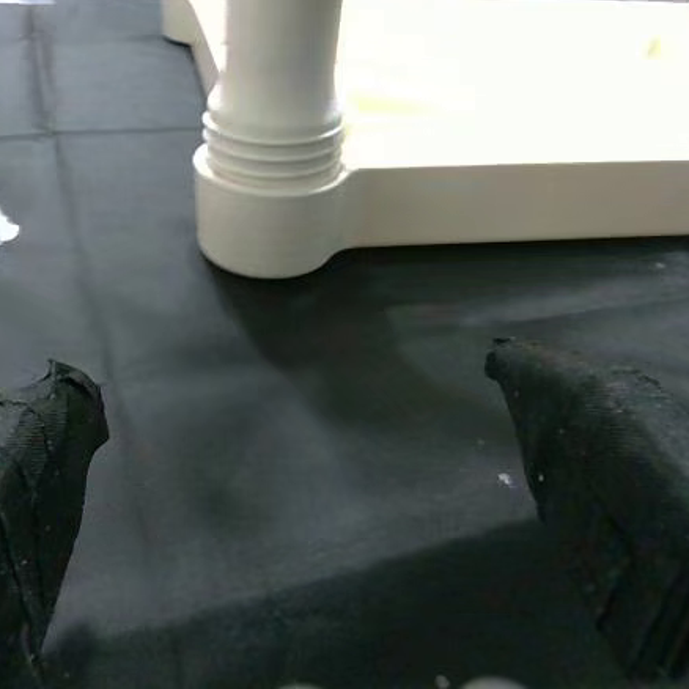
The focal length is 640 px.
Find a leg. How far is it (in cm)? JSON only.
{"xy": [269, 176], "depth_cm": 20.3}
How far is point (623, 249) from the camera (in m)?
0.262
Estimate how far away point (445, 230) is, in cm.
24.4
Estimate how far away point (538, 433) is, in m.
0.092
